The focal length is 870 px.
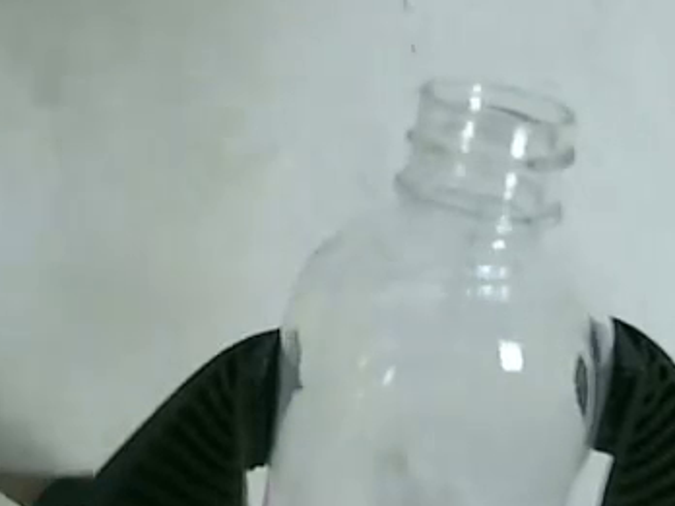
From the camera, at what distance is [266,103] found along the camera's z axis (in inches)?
8.62

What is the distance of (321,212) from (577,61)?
0.251 ft

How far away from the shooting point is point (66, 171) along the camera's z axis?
21.9 centimetres

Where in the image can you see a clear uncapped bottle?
(425, 475)

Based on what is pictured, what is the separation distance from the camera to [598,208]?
0.229m

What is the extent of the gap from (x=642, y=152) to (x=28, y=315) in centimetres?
16.2

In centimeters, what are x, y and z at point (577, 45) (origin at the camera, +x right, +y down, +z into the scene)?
(6.1, -5.3, 21.9)

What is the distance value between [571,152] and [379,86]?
53 millimetres

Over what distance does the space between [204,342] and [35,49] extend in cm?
8.0

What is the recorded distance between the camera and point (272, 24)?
0.703 ft

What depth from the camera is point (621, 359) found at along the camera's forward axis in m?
0.122

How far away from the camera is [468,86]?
21.9 centimetres

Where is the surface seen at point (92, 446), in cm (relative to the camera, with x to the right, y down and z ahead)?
(-6.3, 5.0, 23.6)

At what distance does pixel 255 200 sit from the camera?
0.224m

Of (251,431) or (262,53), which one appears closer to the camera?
(251,431)

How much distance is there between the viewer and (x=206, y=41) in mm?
214
